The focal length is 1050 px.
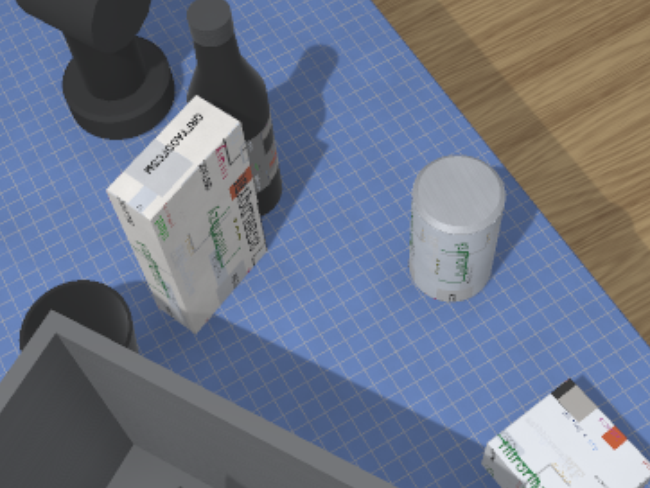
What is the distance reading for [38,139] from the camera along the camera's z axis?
0.94m

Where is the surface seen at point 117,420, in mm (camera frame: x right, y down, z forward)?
(-147, 126, 746)

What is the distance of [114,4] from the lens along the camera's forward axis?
2.617ft

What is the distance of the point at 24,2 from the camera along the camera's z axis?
815 millimetres

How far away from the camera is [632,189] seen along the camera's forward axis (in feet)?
6.01

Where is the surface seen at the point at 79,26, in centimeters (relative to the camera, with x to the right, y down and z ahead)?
(-18.7, -16.6, 79.4)

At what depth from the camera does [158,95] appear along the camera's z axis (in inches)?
35.86

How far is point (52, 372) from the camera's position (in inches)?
24.52

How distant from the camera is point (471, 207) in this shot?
2.434 feet

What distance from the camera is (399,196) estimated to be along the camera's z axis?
0.89m

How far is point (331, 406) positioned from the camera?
0.81 meters
